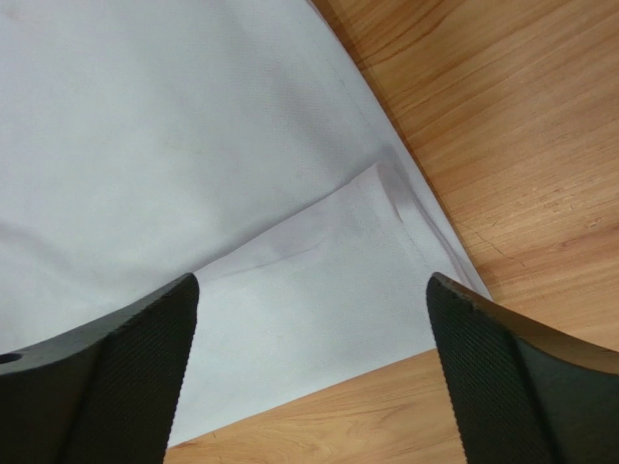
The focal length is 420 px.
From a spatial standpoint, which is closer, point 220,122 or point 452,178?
point 452,178

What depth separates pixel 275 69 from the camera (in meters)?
0.201

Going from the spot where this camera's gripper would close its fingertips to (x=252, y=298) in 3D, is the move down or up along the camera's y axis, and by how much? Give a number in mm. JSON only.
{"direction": "down", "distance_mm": 24}

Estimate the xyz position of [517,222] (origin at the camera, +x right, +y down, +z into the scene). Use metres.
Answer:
(0.100, -0.004, 0.197)

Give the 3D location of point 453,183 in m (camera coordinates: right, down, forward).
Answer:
(0.069, -0.023, 0.198)

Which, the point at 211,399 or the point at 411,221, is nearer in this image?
the point at 411,221

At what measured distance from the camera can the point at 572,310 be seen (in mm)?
205

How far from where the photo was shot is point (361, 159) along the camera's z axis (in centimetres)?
20.6

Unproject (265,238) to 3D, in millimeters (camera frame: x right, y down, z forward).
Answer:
(-25, 4, 239)

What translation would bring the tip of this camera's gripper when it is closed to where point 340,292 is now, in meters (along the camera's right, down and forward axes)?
(0.016, 0.018, 0.090)

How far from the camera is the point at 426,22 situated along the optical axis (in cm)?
17.6

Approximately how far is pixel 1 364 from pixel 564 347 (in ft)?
0.347

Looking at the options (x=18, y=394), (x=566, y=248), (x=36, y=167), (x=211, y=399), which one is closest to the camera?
(x=18, y=394)

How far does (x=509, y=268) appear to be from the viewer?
0.206 meters

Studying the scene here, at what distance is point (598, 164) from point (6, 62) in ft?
1.040

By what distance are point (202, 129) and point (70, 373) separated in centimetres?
17.1

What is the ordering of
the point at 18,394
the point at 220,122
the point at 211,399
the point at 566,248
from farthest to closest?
the point at 211,399, the point at 220,122, the point at 566,248, the point at 18,394

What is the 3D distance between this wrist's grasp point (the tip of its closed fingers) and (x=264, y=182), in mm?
91

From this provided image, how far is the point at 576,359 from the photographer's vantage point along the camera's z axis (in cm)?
7.1

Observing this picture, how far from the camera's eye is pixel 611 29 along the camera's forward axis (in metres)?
0.159

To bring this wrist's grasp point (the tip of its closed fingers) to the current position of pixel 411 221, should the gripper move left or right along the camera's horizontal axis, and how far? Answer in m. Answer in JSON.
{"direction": "right", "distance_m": 0.050}

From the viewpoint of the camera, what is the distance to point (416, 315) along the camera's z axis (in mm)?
231

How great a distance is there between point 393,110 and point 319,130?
0.122ft

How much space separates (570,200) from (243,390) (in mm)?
233

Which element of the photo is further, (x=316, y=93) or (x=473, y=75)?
(x=316, y=93)

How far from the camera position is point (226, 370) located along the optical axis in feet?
0.946

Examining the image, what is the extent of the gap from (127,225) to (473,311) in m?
0.224
